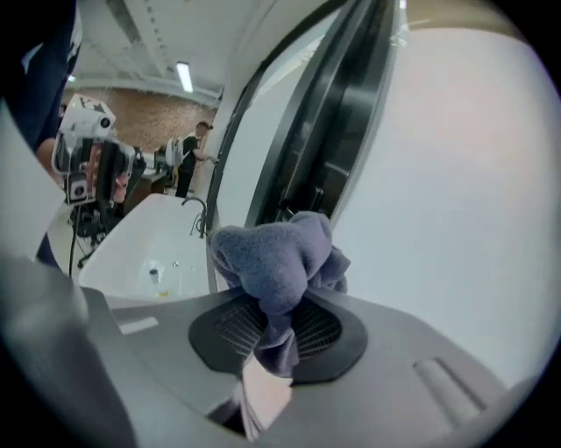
closer to camera (the handle at x=319, y=195 vs the cloth at x=279, y=256) ... the cloth
closest between the spot at pixel x=351, y=284 and the spot at pixel x=251, y=315 ... the spot at pixel x=251, y=315
the spot at pixel x=342, y=189 rearward offset from the spot at pixel x=272, y=312 ... 96 mm
the cloth at x=279, y=256 to the handle at x=319, y=195 straight line ... 152 mm
the spot at pixel x=315, y=160 distance from lens ... 217 mm
nearer item, the spot at pixel x=186, y=192 vs the spot at pixel x=266, y=181 ... the spot at pixel x=266, y=181
